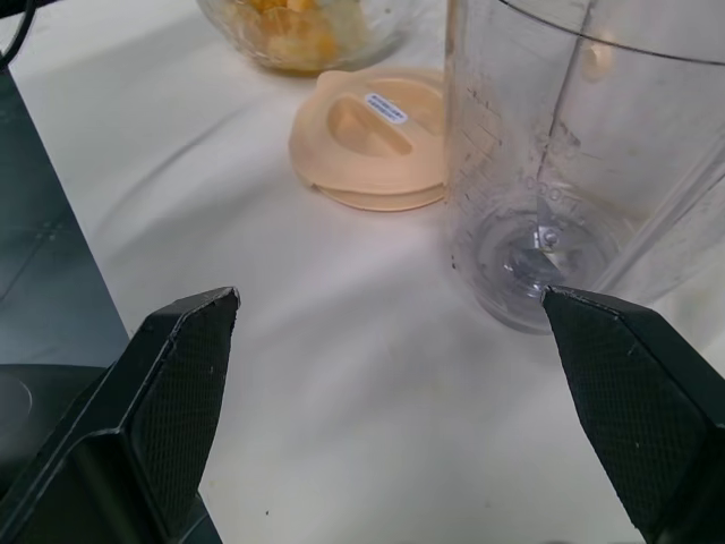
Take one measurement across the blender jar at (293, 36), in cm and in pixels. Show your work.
Physical size: about 14.7 cm
Edges: (225, 36), (400, 36)
Size in pixels = 400 - 225 = 175 px
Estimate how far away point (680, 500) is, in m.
0.061
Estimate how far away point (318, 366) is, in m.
0.218
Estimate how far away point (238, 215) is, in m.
0.278
